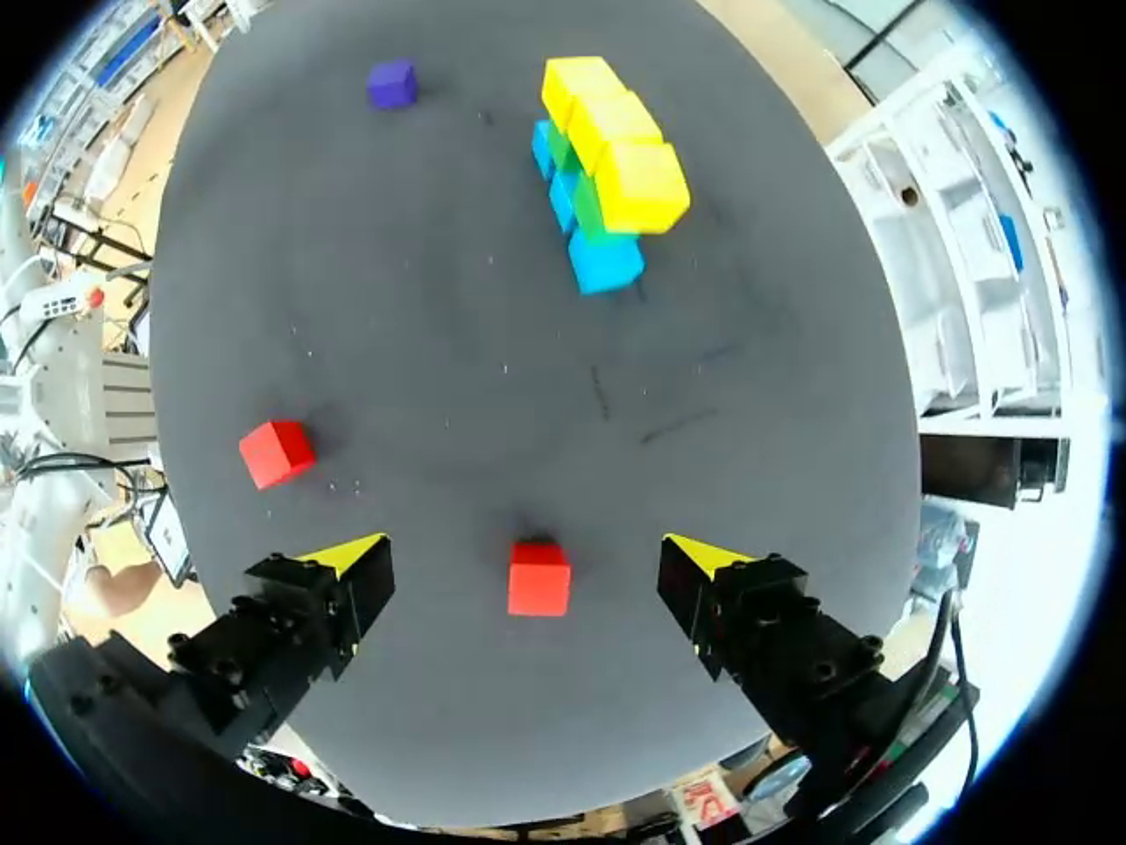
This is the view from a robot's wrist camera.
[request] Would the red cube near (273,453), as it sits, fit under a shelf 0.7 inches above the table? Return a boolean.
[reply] false
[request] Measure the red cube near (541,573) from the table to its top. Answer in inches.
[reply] about 1.2 inches
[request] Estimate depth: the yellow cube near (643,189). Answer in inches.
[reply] about 4.7 inches
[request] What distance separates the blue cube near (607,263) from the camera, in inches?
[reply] about 7.0 inches
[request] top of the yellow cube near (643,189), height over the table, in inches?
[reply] about 3.5 inches
